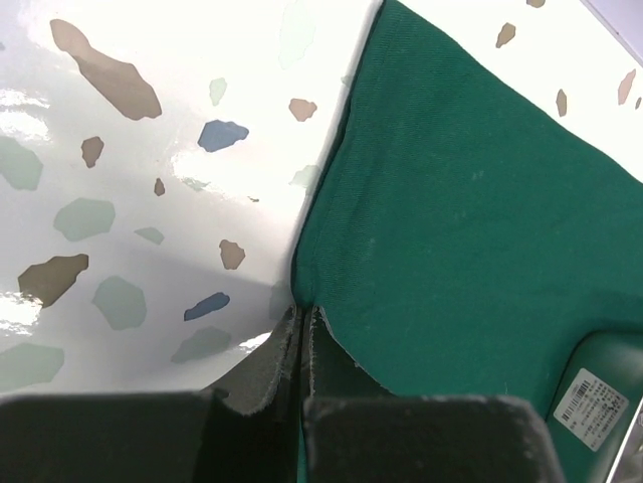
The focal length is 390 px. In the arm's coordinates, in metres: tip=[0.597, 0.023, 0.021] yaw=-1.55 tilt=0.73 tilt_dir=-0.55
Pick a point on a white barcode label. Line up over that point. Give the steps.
White barcode label: at (591, 398)
Spot straight below the gripper: (302, 305)
Error right in the image ≈ 0.188 m
Error up in the image ≈ -0.090 m
Image right, in the arm's axes = (cos(yaw), sin(yaw)) = (cos(-1.55), sin(-1.55)) = (0.021, -1.000)
Image up, in the arm's axes = (-sin(yaw), cos(yaw)) = (1.000, 0.021)
Move = error right × image right + error up × image up = 0.188 × (0.021, -1.000) + (-0.090) × (1.000, 0.021) = (-0.086, -0.190) m
Goal = tip + move = (0.597, 0.023) + (-0.086, -0.190) = (0.511, -0.167) m
Distance to move = √((-0.086)² + (-0.190)²) = 0.209 m
Lined up before moving (within 0.02 m)? 0.209 ≥ 0.02, so no
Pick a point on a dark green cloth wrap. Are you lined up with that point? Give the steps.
Dark green cloth wrap: at (452, 222)
Spot straight below the gripper: (302, 305)
Error right in the image ≈ 0.072 m
Error up in the image ≈ 0.028 m
Image right, in the arm's axes = (cos(yaw), sin(yaw)) = (cos(-1.55), sin(-1.55)) = (0.021, -1.000)
Image up, in the arm's axes = (-sin(yaw), cos(yaw)) = (1.000, 0.021)
Move = error right × image right + error up × image up = 0.072 × (0.021, -1.000) + 0.028 × (1.000, 0.021) = (0.030, -0.071) m
Goal = tip + move = (0.597, 0.023) + (0.030, -0.071) = (0.627, -0.048) m
Distance to move = √(0.030² + (-0.071)²) = 0.077 m
Lined up (within 0.02 m)? 0.077 ≥ 0.02, so no
